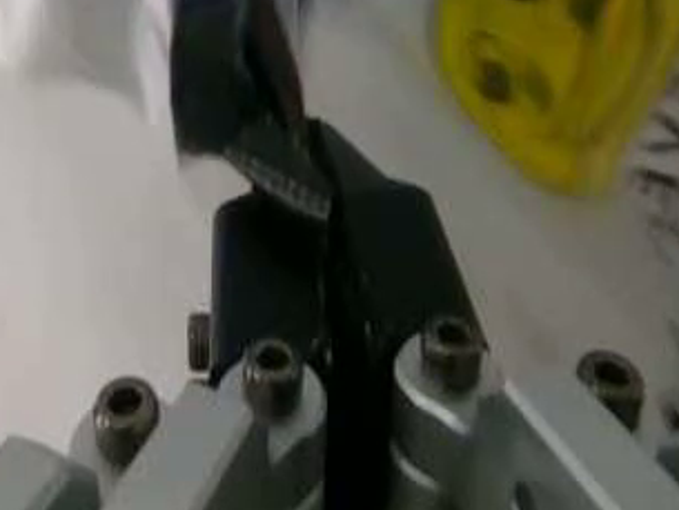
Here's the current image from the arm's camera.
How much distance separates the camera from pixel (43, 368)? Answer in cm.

It's roughly 65.6 centimetres from the lens.

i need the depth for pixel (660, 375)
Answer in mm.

It's about 328 millimetres away.

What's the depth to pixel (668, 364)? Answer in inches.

About 12.8 inches.

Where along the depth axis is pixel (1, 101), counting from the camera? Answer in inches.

Pixel (1, 101) sits about 19.3 inches away.

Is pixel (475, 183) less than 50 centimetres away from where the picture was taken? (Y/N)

Y.

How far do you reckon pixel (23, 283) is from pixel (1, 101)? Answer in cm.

Straight line: 15.2 centimetres.

